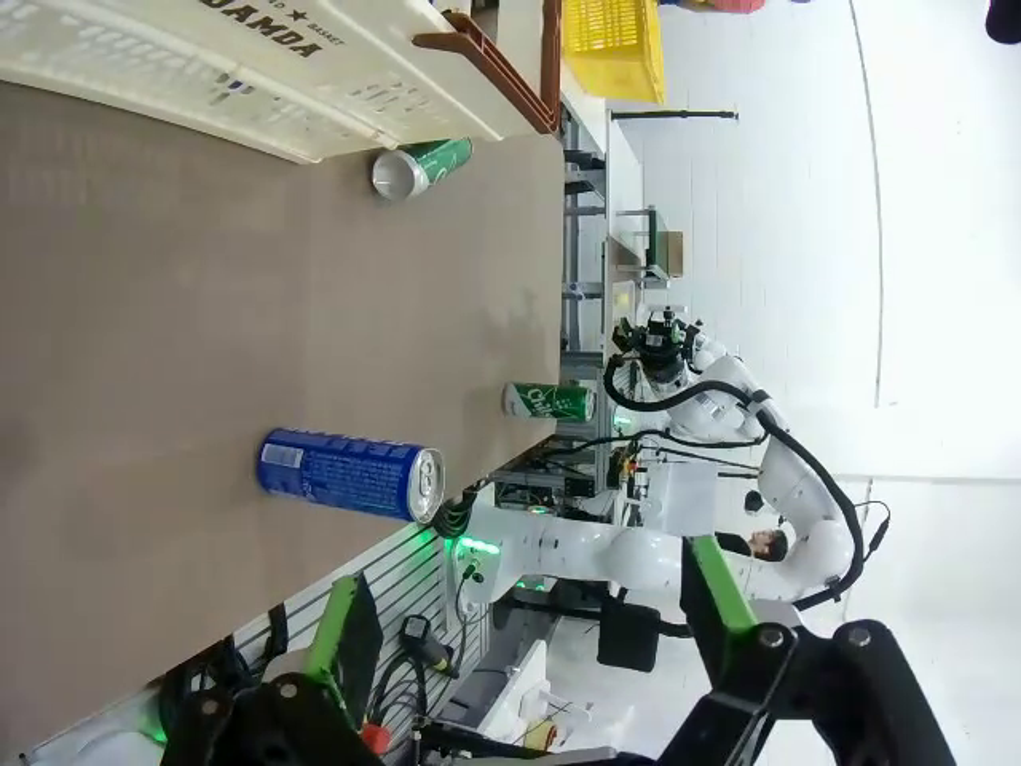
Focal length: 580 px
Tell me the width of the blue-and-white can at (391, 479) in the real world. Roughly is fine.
5 centimeters
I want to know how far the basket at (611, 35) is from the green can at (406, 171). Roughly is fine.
91 centimeters
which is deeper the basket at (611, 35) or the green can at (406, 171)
The basket
